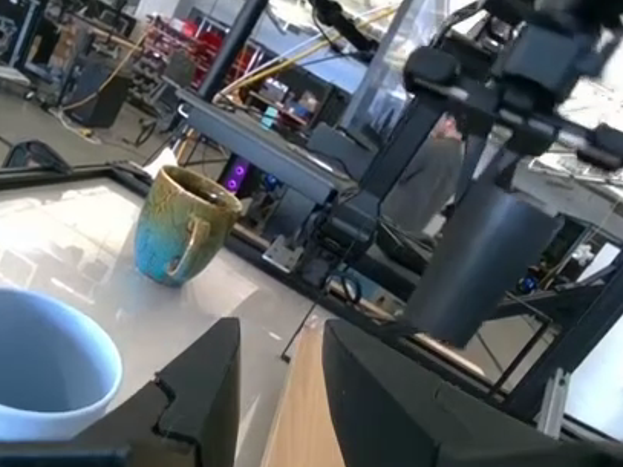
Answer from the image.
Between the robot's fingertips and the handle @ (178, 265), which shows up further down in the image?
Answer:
The robot's fingertips.
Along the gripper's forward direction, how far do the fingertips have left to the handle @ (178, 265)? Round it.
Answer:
Around 32 cm.
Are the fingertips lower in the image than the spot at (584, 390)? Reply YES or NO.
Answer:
NO.
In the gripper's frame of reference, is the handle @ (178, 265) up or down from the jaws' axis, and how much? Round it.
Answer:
Down: 11 cm.
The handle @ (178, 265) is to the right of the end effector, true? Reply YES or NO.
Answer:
NO.
